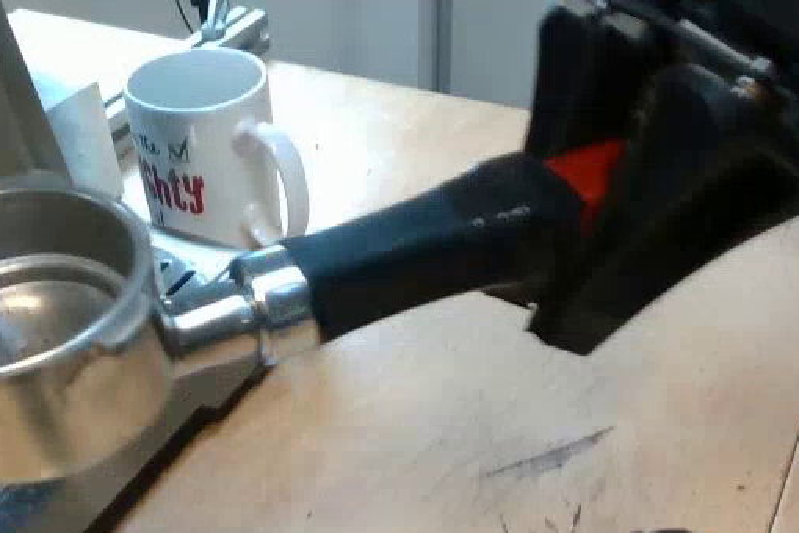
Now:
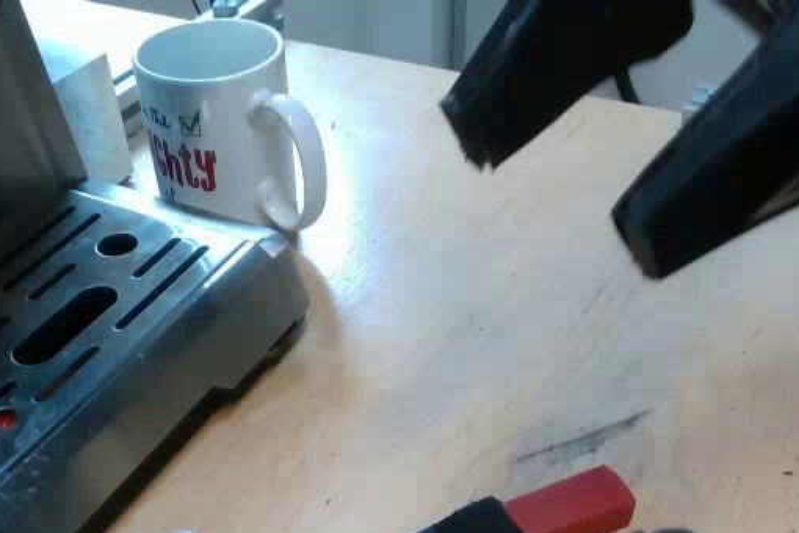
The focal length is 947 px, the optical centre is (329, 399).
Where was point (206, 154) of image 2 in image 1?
[193, 179]
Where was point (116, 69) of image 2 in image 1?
[107, 93]
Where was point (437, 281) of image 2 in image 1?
hidden
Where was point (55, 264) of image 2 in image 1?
hidden
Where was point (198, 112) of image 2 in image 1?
[186, 139]
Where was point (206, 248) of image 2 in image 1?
[193, 272]
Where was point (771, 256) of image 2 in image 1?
[731, 277]
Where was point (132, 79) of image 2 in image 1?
[122, 102]
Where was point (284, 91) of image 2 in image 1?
[268, 120]
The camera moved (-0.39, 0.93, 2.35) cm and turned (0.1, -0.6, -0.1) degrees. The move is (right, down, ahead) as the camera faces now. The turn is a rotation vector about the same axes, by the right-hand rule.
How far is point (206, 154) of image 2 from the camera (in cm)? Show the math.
Same point in image 1: (193, 179)
Lens distortion: small
Without the rotation = (193, 179) rotated by (-0.1, 0.6, 0.1) degrees = (204, 181)
Disparity in y = 181 - 154 = 27 px
Pixels from centre = 181 - 399 = -218 px
Depth = (focal length * move down - pixels from centre * move ahead) / disparity = (947 * 0.93 - (-218) * 2.35) / 27 = (880.71 - (-512.3)) / 27 = 1393.01 / 27 = 51.6 cm
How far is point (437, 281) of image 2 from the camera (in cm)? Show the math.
Same point in image 1: hidden, so can't triangulate
Depth by eye: about 50.3 cm
